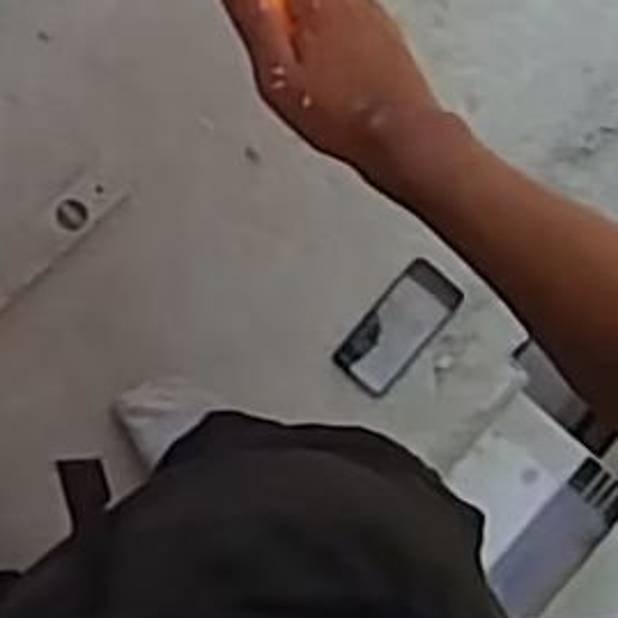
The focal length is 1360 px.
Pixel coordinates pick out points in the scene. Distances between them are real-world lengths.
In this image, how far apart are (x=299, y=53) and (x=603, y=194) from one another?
113.9 cm

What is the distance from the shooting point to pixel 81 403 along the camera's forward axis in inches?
66.44

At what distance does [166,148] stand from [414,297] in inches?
13.65

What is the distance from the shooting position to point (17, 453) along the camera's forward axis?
1672 mm

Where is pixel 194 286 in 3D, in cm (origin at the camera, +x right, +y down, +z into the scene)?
(-14.1, -2.8, 169.0)

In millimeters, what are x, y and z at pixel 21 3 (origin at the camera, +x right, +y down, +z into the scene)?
(-345, -368, 1673)

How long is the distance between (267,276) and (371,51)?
3.258 feet

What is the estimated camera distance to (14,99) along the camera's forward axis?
1.573m

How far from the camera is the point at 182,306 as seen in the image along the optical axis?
5.573 ft

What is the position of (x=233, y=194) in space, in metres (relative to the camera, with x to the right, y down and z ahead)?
(-0.091, -0.139, 1.655)

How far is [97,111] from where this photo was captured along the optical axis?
1607mm

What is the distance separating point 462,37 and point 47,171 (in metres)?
0.535

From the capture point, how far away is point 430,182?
67.9cm

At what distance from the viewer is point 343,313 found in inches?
65.21

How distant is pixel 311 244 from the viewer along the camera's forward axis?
5.405 ft

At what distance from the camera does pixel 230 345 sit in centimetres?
169.9

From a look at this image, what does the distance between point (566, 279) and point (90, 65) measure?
3.546 feet

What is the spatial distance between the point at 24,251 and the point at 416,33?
1.801 feet
